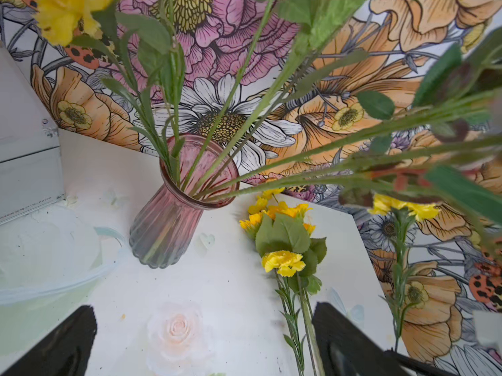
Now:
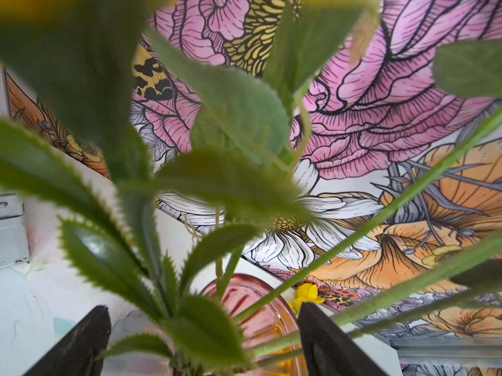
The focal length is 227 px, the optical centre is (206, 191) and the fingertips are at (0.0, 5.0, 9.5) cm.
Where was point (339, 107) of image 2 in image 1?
[232, 30]
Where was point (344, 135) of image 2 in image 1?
[243, 48]
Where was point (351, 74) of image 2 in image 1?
[230, 6]
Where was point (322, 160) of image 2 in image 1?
[237, 71]
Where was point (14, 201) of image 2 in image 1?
[55, 133]
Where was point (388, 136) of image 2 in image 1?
[268, 41]
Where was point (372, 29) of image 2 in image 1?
out of view
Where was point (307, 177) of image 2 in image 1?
[233, 88]
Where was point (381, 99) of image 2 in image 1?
[253, 17]
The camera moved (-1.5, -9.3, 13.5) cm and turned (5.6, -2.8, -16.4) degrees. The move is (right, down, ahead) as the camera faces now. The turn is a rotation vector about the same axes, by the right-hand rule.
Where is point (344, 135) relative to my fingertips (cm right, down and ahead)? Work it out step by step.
Same point in image 1: (243, 48)
Lens distortion: small, but non-square pixels can throw off triangulation
Estimated depth ≈ 23.0 cm
Right of the camera ≈ 14.0 cm
Down from the camera ≈ -5.3 cm
Offset = (right, down, depth) − fingertips = (14.0, -5.3, 23.0) − (0.0, 5.0, 9.5) = (14.0, -10.3, 13.5) cm
Between the fingers? no
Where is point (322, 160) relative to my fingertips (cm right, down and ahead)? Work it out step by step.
Same point in image 1: (237, 71)
Lens distortion: small, but non-square pixels can throw off triangulation
Estimated depth ≈ 25.7 cm
Right of the camera ≈ 13.1 cm
Down from the camera ≈ -3.3 cm
Offset = (right, down, depth) − fingertips = (13.1, -3.3, 25.7) − (0.0, 5.0, 9.5) = (13.1, -8.3, 16.2) cm
Between the fingers? no
